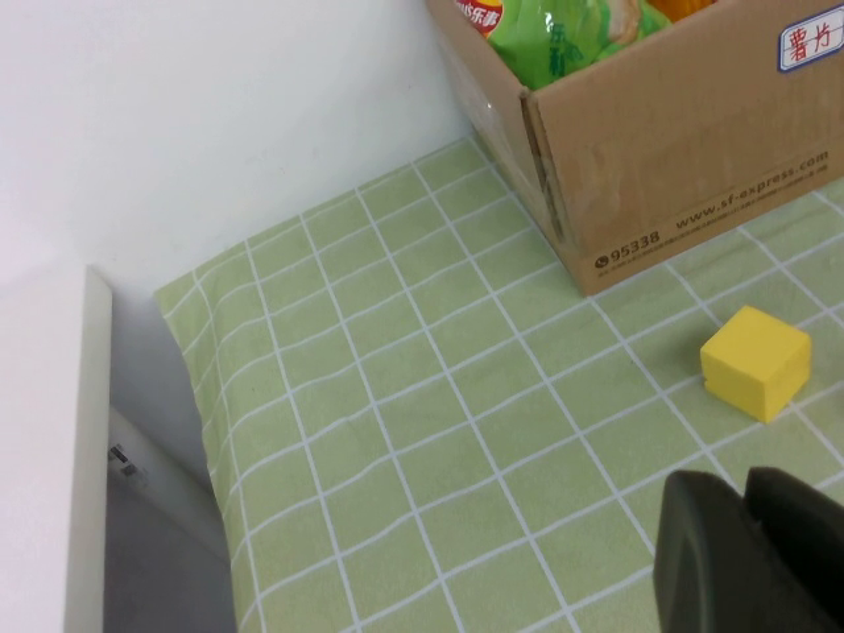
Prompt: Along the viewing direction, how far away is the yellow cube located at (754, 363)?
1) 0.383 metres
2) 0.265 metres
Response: 1

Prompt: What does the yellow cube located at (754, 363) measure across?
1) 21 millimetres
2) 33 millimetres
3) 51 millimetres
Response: 3

